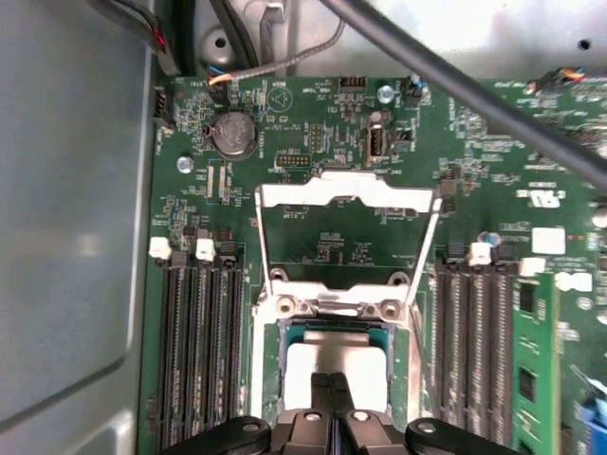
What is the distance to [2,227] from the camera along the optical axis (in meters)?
0.101

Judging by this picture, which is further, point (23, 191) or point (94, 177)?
point (94, 177)

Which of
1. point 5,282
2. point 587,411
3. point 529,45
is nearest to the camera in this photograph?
point 5,282

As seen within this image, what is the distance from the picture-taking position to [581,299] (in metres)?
0.166

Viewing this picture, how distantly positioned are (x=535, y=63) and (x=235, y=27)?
0.508 ft

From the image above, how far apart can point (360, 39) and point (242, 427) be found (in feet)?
0.610

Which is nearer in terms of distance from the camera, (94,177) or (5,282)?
(5,282)

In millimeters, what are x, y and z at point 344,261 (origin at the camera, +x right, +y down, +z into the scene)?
(19, 13, 173)

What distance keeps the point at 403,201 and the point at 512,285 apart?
7.8 cm

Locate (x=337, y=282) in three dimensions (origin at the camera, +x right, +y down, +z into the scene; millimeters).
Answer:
(15, 23, 173)

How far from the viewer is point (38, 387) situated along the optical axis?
11.6 cm

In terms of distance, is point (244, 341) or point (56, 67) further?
point (244, 341)

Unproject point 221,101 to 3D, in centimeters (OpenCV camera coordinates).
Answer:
(-3.9, -6.2, 17.8)

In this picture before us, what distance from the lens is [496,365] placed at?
0.163 metres

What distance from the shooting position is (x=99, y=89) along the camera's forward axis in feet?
0.465

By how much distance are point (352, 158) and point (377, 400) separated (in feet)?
0.355

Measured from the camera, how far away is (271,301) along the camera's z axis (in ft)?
0.551

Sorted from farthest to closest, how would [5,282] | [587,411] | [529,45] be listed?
1. [529,45]
2. [587,411]
3. [5,282]

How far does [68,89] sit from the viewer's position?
125mm

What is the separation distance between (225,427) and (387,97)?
0.493ft

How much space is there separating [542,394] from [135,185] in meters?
0.190

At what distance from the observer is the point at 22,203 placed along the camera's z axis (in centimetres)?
10.8

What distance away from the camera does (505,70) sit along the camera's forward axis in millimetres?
189
